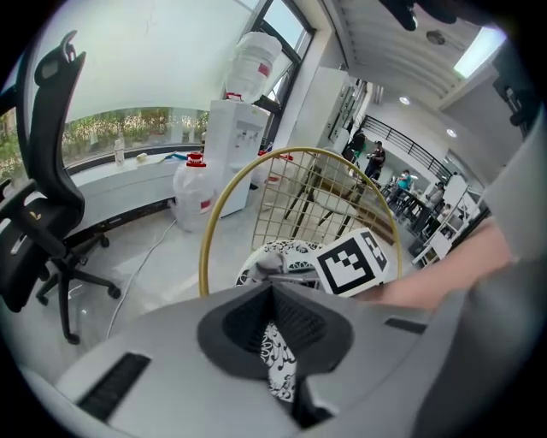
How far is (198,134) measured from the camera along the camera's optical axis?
117.3 cm

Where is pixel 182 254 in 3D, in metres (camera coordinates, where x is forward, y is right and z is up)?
(0.688, -0.547, -0.216)

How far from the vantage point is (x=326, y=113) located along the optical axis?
123.3cm

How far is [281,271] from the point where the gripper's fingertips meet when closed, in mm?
138

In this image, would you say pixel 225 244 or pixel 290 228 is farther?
pixel 290 228

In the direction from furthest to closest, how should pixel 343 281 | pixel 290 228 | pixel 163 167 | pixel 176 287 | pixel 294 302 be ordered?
pixel 290 228
pixel 163 167
pixel 176 287
pixel 343 281
pixel 294 302

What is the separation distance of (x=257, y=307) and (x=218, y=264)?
2.453 ft

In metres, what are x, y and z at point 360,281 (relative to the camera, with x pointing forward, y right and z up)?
(0.114, 0.095, -0.067)

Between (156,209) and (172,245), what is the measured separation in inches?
15.60

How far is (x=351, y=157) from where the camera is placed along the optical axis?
256.3 cm

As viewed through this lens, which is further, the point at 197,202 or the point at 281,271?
the point at 197,202

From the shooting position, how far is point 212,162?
2.608 ft

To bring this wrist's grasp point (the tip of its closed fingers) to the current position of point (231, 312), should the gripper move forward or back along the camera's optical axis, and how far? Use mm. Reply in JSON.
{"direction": "back", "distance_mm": 49}

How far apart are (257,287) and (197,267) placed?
2.443 ft

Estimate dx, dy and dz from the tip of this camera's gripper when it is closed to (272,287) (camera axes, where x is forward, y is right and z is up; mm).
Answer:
(-11, -7, -3)

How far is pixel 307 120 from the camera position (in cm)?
139.0

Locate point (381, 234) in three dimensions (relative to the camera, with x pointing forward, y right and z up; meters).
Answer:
(1.845, 1.925, -0.270)

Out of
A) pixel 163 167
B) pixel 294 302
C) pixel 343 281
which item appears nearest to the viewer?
pixel 294 302

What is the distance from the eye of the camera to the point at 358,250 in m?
0.12

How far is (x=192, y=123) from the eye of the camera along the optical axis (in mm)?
1032

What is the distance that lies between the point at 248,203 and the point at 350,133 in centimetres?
285.0

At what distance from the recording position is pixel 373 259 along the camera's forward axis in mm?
114

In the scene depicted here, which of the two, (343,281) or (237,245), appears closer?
(343,281)

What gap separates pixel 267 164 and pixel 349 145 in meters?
2.42

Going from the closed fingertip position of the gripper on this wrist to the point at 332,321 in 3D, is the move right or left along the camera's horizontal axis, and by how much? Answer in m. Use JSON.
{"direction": "right", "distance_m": 0.023}

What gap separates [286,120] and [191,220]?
5.699 feet

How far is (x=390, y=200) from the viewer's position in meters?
3.34
